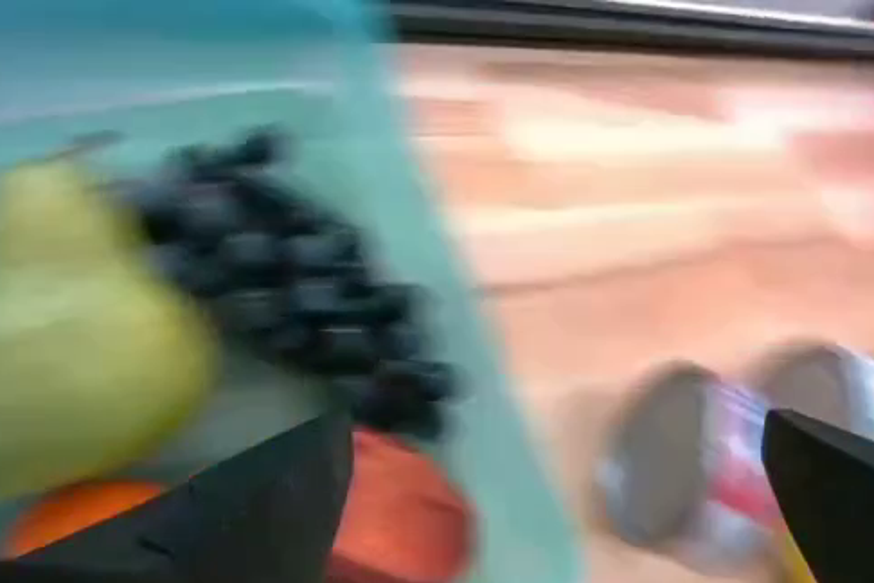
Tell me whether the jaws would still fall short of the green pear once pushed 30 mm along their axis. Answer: yes
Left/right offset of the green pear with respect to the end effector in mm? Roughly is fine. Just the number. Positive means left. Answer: +140
